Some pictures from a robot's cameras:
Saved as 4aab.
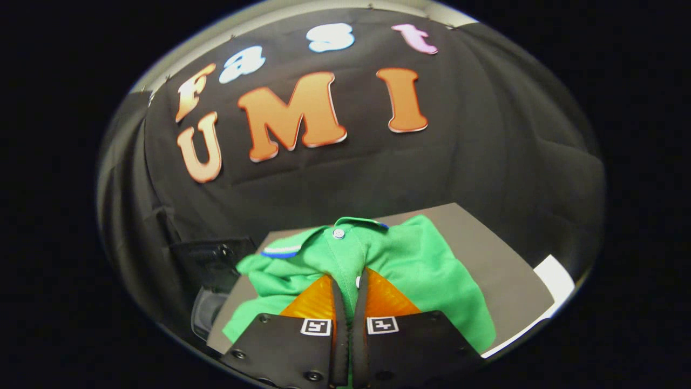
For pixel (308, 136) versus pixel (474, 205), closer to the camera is pixel (308, 136).
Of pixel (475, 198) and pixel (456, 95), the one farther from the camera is pixel (475, 198).
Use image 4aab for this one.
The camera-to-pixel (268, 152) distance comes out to 56.9cm.
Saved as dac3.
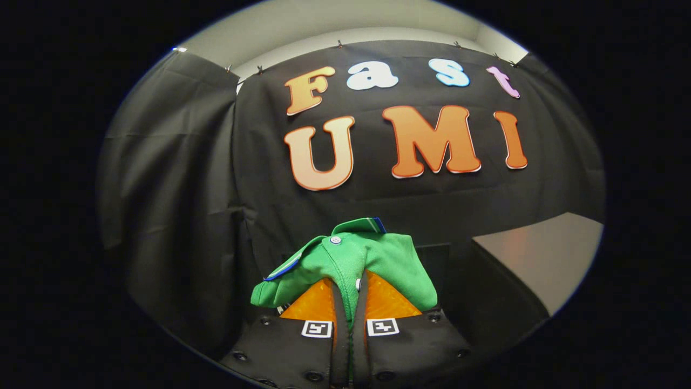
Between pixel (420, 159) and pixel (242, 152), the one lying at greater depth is pixel (242, 152).
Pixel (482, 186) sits 54.1cm from the camera.
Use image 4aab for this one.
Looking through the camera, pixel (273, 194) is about 63.7cm away.
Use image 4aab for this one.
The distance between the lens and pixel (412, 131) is 57.0cm.
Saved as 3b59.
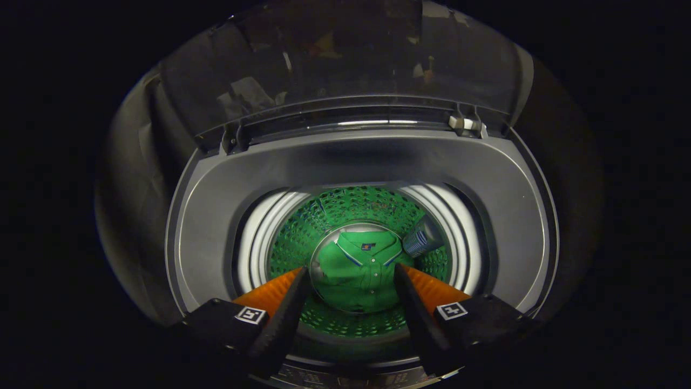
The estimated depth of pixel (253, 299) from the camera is 7.8cm.
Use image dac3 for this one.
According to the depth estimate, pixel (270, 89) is 72.7cm from the camera.
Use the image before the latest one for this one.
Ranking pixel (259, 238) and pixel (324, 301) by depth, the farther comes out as pixel (259, 238).
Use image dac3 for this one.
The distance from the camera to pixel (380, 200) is 64.1cm.
